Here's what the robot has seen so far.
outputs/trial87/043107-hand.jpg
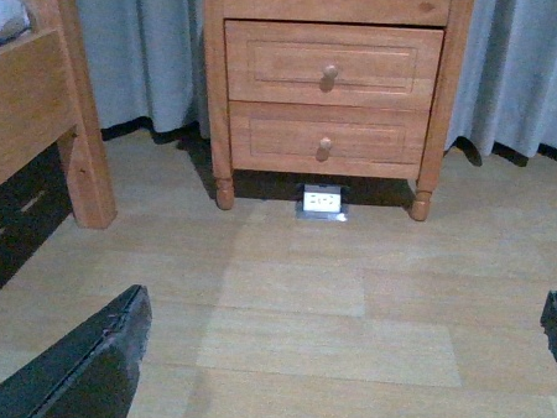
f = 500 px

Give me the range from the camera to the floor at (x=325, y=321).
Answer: around 80.6 centimeters
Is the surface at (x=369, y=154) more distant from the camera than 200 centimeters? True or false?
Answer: false
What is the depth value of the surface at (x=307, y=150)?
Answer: around 94.9 centimeters
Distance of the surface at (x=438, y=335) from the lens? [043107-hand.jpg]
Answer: around 77.6 centimeters
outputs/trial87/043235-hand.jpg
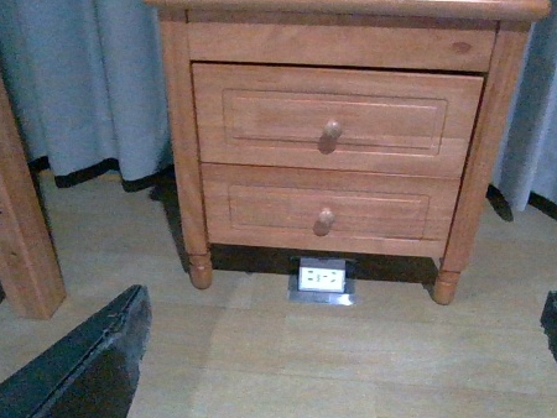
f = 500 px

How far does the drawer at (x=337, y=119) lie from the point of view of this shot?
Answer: around 63.5 centimeters
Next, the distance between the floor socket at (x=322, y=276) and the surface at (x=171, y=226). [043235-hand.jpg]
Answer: around 35.2 centimeters
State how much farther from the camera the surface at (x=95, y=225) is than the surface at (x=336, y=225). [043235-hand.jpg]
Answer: around 30.4 centimeters
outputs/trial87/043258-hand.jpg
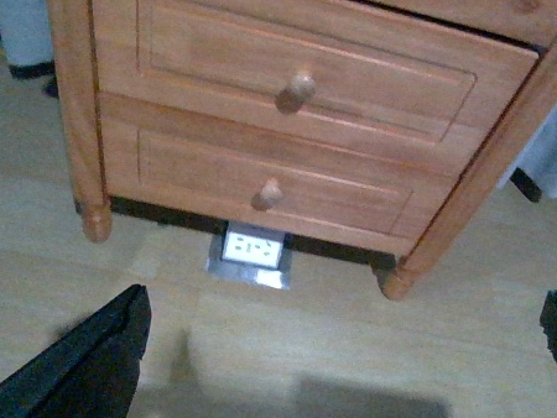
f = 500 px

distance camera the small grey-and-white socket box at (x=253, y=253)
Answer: around 67.8 centimeters
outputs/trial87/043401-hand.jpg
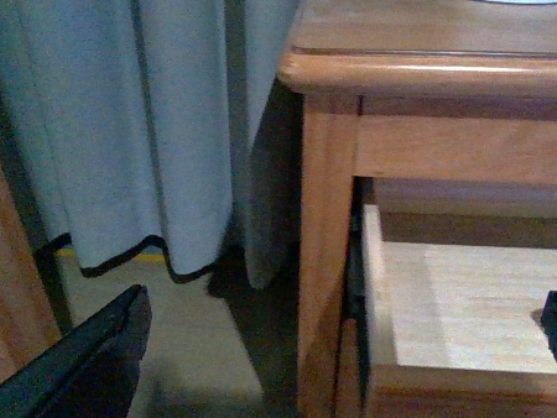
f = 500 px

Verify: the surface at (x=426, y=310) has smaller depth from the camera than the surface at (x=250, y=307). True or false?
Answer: true
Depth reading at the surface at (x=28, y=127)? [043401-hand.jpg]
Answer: around 75.2 centimeters
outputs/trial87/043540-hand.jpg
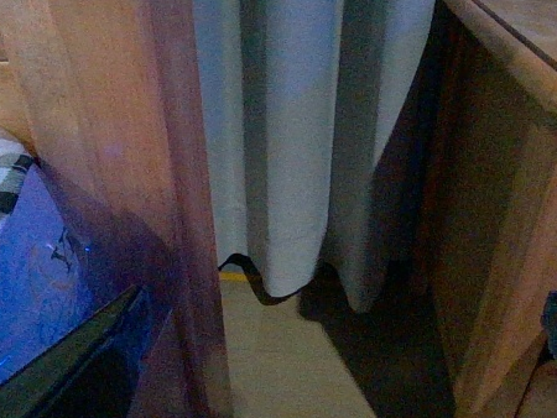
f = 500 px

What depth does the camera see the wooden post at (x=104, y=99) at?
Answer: around 23.1 centimeters
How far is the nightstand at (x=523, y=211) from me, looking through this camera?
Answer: around 35.9 centimeters
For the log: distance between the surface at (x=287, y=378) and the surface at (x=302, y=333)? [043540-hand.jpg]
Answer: around 9.2 centimeters
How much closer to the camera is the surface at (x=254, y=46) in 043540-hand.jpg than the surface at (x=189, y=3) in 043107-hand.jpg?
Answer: 46.6 centimeters
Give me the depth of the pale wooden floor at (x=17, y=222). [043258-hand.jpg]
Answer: around 67.4 centimeters
